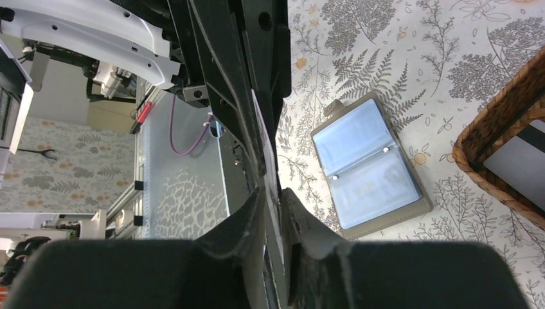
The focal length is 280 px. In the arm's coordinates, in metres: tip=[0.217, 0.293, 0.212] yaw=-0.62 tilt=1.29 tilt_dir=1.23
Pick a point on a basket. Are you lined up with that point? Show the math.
Basket: at (515, 107)
Where the gripper would land if lowered vertically: (412, 216)
Gap right in the picture: about 0.102 m
Gap up in the picture: about 0.077 m
Picture right, in the arm's axes = (cos(yaw), sin(yaw)) = (cos(-0.62), sin(-0.62)) = (0.814, -0.581)
Picture up, in the arm's axes = (-sin(yaw), cos(yaw)) = (0.581, 0.814)
Move = gap right * picture right + gap up * picture up = 0.102 * (0.814, -0.581) + 0.077 * (0.581, 0.814) = (0.128, 0.003) m
Target = tip + move = (0.217, 0.293) + (0.128, 0.003) = (0.345, 0.296) m
Distance to move = sqrt(0.128^2 + 0.003^2) = 0.128 m
Lined up (within 0.02 m)? 0.128 >= 0.02, so no
